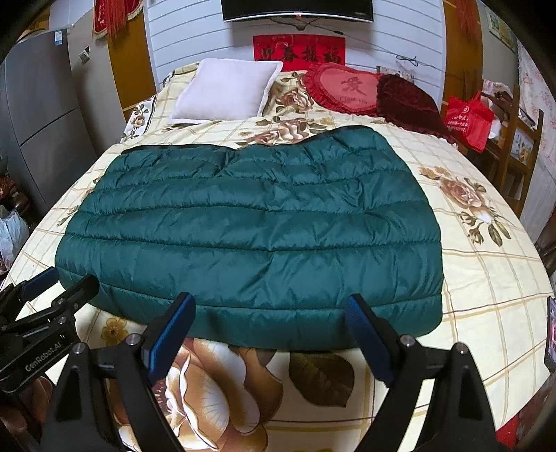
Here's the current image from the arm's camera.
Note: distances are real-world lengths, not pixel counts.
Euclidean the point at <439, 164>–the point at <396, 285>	52.0cm.
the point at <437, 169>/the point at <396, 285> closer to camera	The point at <396, 285>.
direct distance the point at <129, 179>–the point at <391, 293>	31.7cm.
